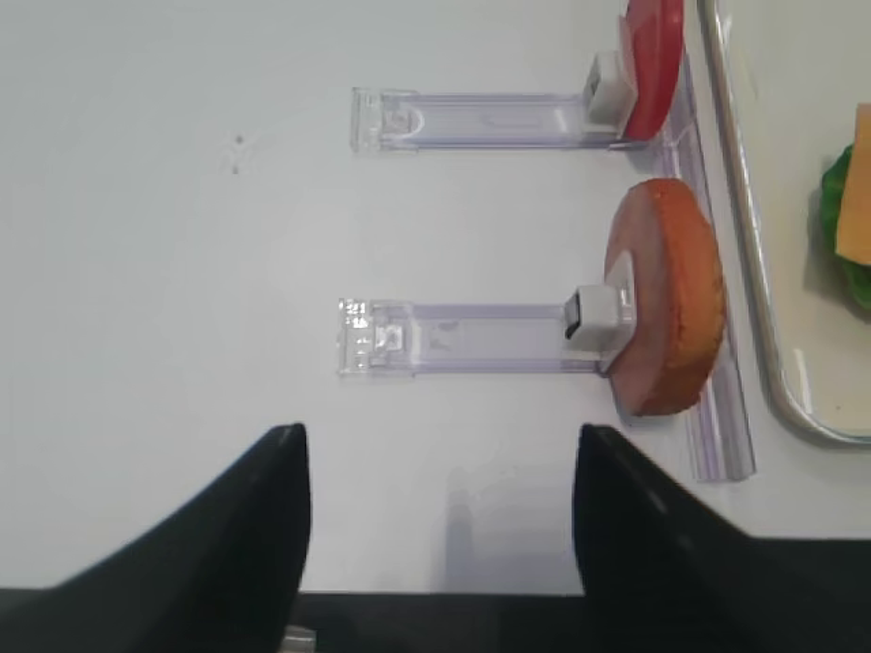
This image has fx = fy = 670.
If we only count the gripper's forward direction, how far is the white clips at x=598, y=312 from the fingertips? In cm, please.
Around 15.1 centimeters.
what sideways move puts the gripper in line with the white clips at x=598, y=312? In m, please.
Right: 0.067 meters.
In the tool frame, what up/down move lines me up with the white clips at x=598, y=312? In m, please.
Down: 0.036 meters.
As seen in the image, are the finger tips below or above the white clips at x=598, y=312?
Below.
